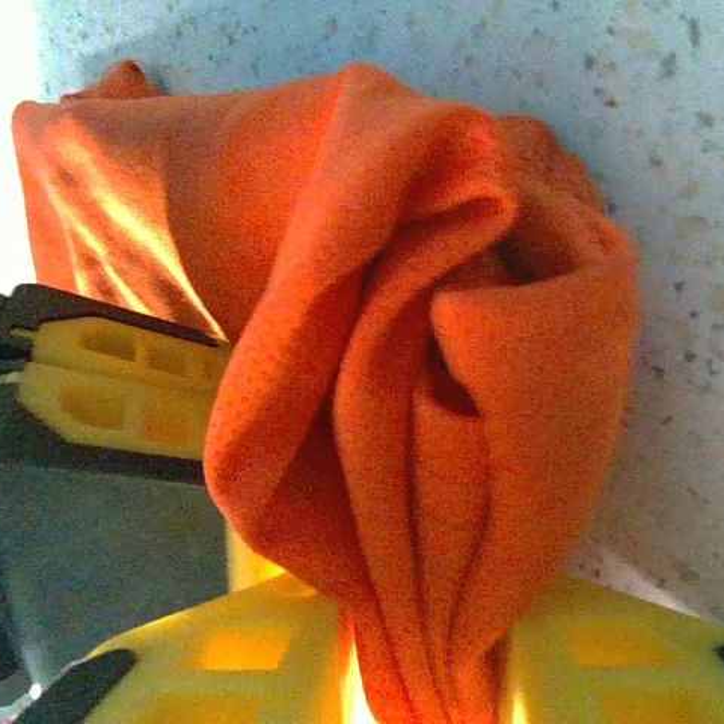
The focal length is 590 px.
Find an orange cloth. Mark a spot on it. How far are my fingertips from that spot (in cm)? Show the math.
Where the fingertips would meet: at (421, 587), depth ≈ 9.3 cm
Orange cloth: at (415, 267), depth ≈ 6.8 cm
Forward = object depth - fingertip depth = 6.8 - 9.3 = -2.5 cm
Right of the fingertips ≈ -0.1 cm
Down from the fingertips ≈ -4.6 cm
Distance = √(forward² + right² + down²) = √((-2.5)² + (-0.1)² + (-4.6)²) = 5.2 cm
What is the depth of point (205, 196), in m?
0.105
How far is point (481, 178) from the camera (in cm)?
6.7
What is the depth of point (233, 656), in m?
0.072
